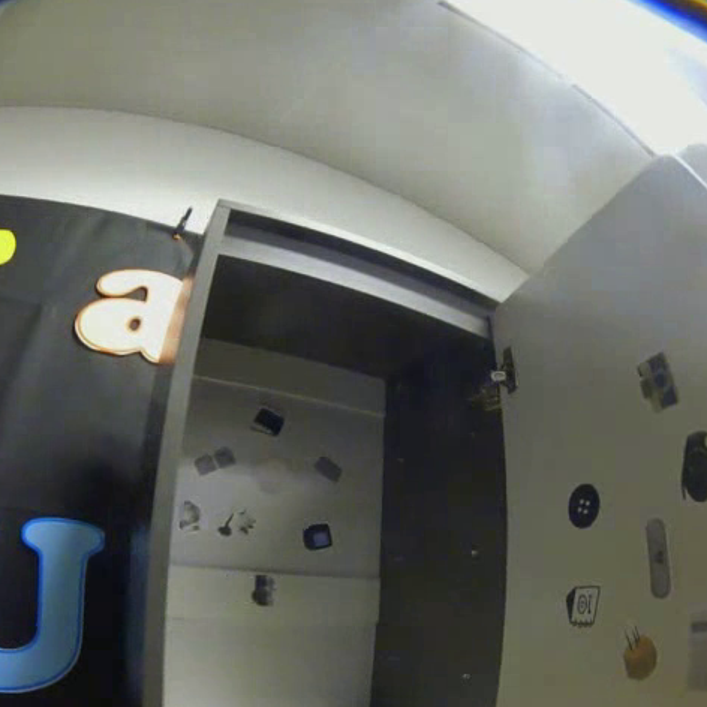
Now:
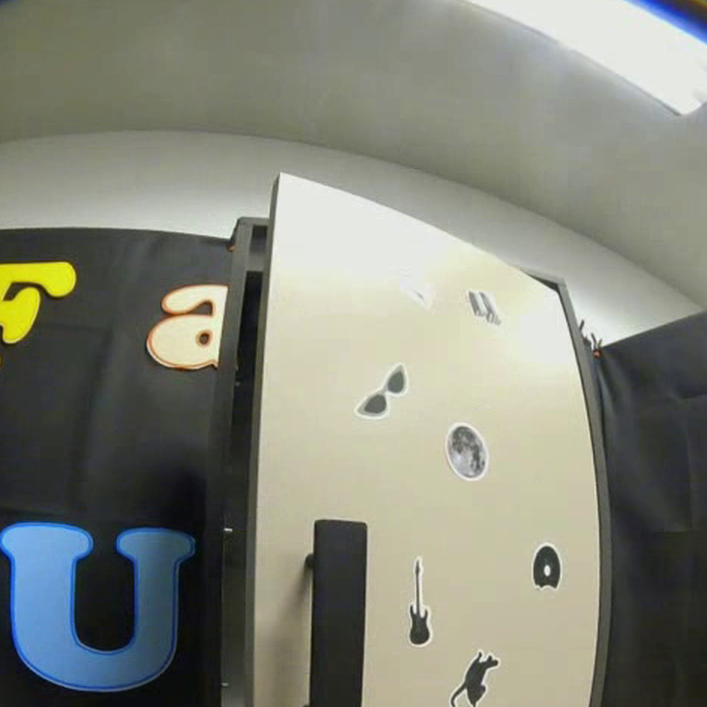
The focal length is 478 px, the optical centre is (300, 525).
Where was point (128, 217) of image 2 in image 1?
[78, 194]
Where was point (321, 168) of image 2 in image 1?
[273, 167]
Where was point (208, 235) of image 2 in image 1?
[154, 221]
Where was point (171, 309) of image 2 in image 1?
[105, 291]
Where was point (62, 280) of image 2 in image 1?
[0, 249]
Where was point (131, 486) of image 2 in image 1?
[41, 471]
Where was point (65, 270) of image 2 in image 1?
[5, 239]
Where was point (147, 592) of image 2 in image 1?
[53, 587]
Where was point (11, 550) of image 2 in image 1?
out of view
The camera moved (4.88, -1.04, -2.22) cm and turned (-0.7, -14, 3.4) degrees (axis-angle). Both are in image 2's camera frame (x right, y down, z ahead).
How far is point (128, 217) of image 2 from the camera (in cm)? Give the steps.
Same point in image 1: (78, 194)
Lens distortion: too large to triangulate
Depth by eye ~ 81.0 cm
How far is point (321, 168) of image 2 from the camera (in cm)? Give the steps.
Same point in image 1: (273, 167)
Lens distortion: too large to triangulate
Depth by eye ~ 100.4 cm
